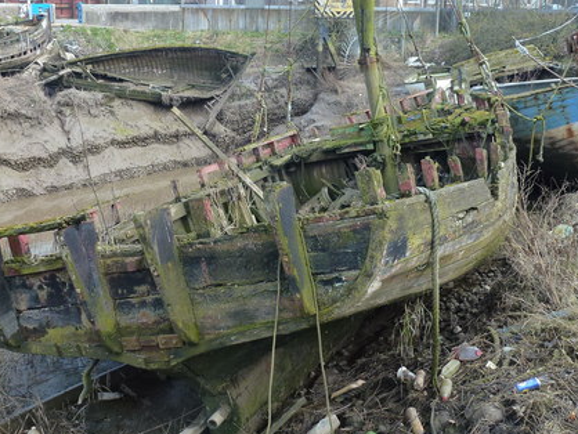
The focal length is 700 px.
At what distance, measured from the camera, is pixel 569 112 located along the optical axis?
939cm

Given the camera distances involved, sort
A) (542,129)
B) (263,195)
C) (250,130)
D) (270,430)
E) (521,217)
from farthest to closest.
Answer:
(250,130)
(542,129)
(521,217)
(270,430)
(263,195)

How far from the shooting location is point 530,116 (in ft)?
32.1

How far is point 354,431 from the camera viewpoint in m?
4.64

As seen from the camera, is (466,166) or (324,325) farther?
(466,166)

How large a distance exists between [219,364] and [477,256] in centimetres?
238

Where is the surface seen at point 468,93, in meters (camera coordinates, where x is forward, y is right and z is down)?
(10.56, 2.69, -1.87)

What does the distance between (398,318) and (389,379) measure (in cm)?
88

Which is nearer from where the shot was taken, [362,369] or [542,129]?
[362,369]

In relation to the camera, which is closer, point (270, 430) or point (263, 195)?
point (263, 195)

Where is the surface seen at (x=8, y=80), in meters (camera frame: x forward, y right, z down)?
(16.03, -6.55, -3.19)

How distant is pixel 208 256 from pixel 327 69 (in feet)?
57.6

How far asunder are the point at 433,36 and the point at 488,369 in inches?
904

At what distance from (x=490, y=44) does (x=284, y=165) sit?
15680 millimetres

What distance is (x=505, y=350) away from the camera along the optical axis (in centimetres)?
501

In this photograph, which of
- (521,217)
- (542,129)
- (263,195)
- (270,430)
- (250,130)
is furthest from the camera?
(250,130)

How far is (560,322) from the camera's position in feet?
16.5

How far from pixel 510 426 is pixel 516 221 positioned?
10.2 feet

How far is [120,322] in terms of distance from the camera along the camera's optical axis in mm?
4343

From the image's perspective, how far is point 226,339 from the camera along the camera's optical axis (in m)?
4.29

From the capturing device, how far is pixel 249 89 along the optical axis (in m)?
19.5

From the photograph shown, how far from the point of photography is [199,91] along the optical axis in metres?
18.3

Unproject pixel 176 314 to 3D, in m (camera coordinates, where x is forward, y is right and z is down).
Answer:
(4.19, -0.68, 0.59)
